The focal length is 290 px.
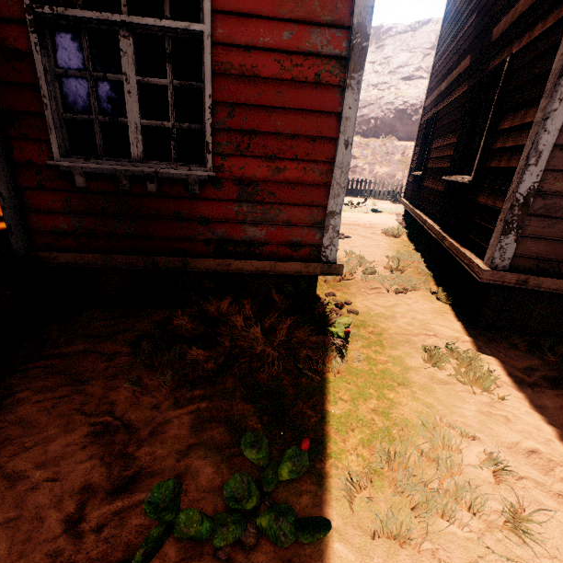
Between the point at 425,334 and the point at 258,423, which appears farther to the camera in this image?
the point at 425,334

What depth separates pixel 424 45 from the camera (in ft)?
116

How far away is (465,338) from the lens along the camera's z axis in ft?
10.9

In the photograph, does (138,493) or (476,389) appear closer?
(138,493)

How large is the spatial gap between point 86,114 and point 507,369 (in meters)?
4.64

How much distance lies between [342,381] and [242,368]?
0.87 meters

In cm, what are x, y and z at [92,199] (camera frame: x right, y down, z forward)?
(-185, -81, 284)

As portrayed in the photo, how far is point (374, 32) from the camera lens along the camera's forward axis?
136 ft

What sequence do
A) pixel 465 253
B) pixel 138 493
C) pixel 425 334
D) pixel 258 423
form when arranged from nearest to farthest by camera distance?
pixel 138 493, pixel 258 423, pixel 425 334, pixel 465 253

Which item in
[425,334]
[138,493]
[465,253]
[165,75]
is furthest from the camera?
[165,75]

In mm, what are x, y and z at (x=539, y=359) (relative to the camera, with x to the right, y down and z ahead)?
(2653, 797, 3078)

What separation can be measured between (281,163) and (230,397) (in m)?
2.18

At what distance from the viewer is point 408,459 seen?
5.94ft

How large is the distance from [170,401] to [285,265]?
170 cm

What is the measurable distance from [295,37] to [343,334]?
264cm

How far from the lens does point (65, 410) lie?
2027 mm

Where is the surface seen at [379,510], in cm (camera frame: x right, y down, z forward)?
(53, 123, 160)

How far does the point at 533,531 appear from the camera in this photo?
1.51 metres

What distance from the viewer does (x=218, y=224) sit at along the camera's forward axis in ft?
10.0

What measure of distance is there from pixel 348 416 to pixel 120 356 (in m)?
2.00

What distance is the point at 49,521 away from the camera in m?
1.44

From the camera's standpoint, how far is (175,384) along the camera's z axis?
2317mm
